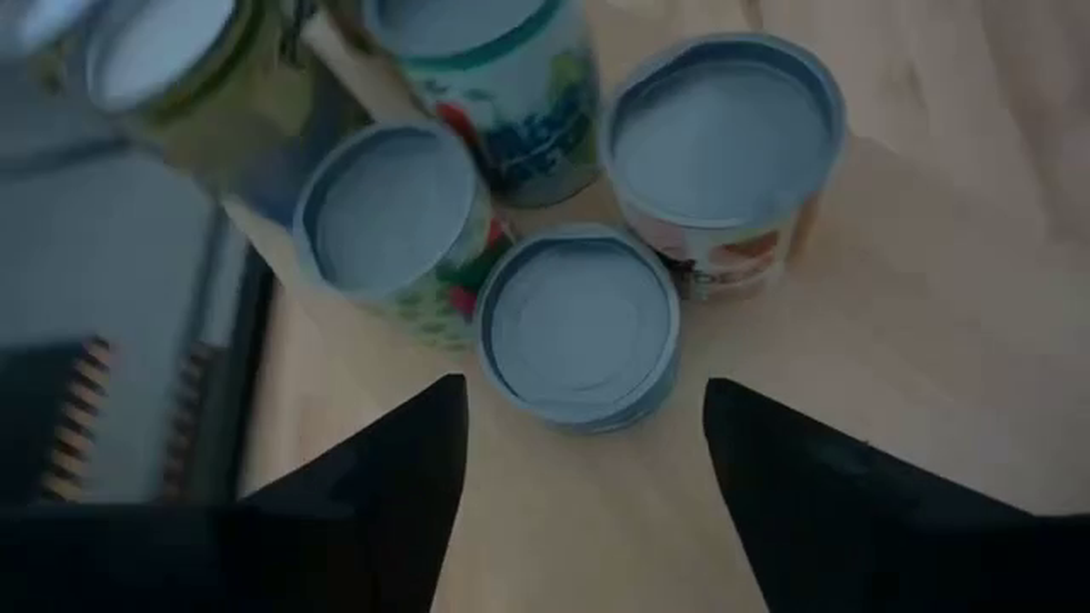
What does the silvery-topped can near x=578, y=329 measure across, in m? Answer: 0.062
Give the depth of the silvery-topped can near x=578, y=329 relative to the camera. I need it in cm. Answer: 16.8
